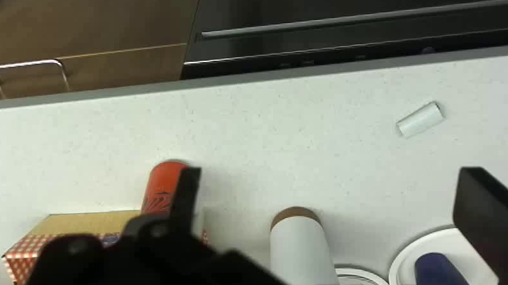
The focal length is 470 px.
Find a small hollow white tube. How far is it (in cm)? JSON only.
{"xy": [419, 119], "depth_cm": 59.0}
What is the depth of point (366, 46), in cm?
62.2
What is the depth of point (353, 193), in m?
0.668
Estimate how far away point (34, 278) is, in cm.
9.8
